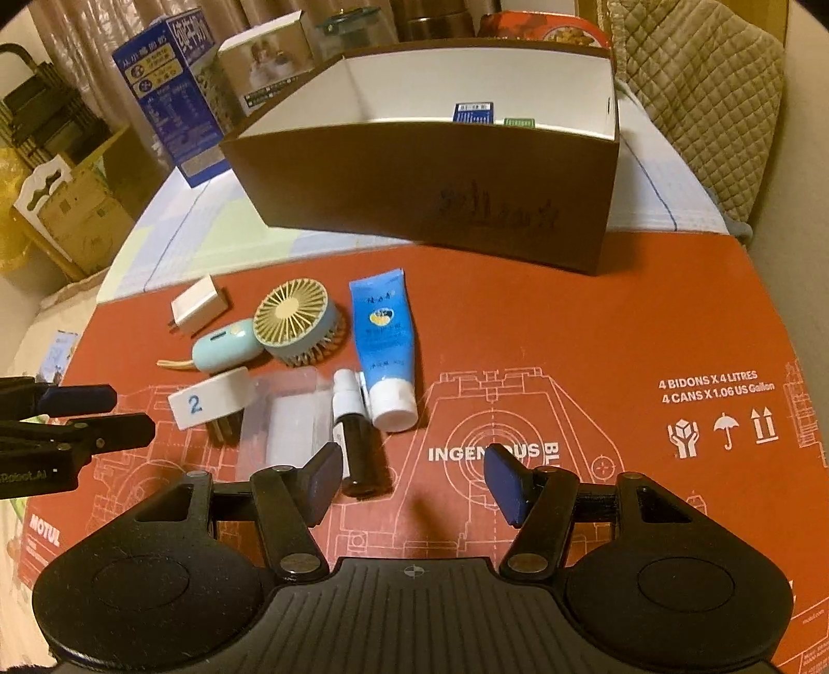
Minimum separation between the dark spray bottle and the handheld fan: 2.8 cm
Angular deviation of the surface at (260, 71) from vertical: 1 degree
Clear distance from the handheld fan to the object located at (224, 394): 2.2 cm
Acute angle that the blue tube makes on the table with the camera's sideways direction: 80 degrees
